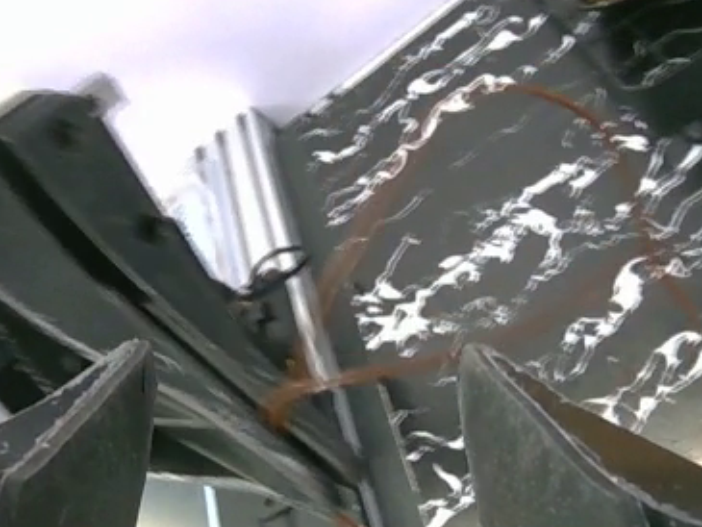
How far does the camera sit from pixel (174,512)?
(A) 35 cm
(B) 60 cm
B

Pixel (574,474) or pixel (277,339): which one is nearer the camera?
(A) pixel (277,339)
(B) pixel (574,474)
B

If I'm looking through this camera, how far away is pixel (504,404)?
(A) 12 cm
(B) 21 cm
A

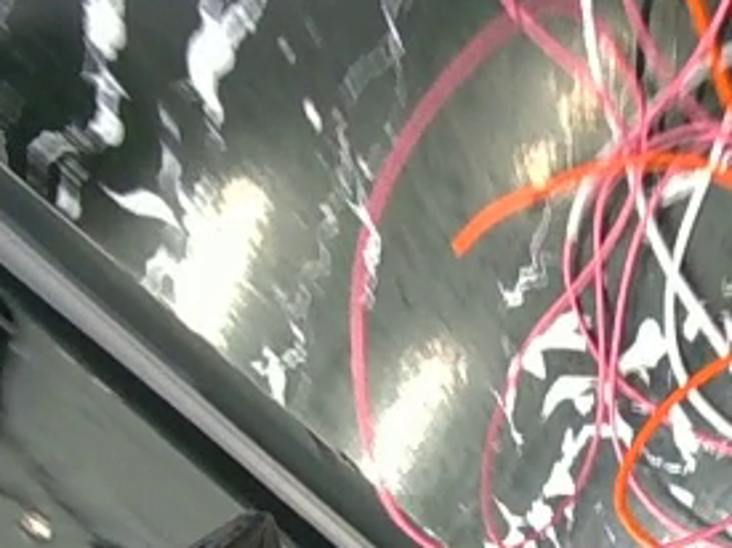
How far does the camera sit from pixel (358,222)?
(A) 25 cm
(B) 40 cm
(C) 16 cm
A

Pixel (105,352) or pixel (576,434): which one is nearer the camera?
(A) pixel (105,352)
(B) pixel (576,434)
B

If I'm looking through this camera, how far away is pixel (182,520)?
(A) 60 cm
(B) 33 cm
B

